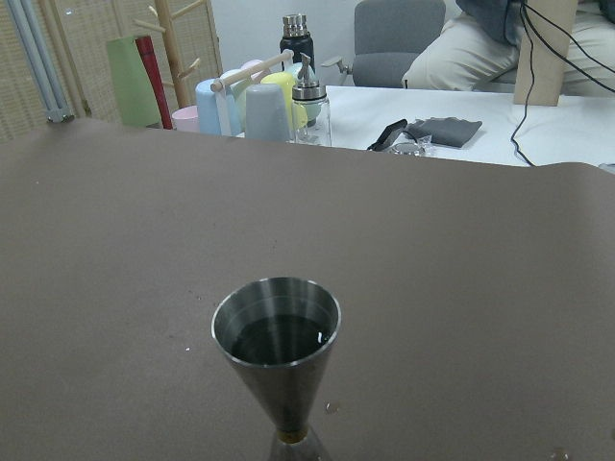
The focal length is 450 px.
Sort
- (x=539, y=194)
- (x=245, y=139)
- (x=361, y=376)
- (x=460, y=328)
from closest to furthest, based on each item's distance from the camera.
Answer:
(x=361, y=376), (x=460, y=328), (x=539, y=194), (x=245, y=139)

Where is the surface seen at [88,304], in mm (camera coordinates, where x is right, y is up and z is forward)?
(-179, -59, 364)

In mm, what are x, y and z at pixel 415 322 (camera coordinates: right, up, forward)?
(76, -63, 317)

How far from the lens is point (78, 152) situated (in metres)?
0.682

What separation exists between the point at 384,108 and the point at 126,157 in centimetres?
65.9

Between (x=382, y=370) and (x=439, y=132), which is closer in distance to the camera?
(x=382, y=370)

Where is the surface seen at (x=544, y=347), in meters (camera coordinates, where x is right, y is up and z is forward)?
(0.152, -0.074, 0.288)

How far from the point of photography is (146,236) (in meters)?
0.449

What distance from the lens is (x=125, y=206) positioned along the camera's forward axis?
51.2cm

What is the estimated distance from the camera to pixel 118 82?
2.580 ft

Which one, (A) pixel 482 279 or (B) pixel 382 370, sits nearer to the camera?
(B) pixel 382 370

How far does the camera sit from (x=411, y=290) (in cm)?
34.6

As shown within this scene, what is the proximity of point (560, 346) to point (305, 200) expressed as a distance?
0.282m

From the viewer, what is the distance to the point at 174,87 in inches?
37.02

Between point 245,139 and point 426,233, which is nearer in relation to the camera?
point 426,233

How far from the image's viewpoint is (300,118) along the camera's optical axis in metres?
0.674

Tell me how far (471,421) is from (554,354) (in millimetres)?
79

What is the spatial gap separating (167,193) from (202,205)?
0.060 m

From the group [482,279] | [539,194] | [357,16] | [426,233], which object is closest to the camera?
[482,279]

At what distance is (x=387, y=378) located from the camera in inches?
10.91

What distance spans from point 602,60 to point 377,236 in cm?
110.7

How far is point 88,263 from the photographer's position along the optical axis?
417 millimetres

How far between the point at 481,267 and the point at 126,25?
1632 millimetres
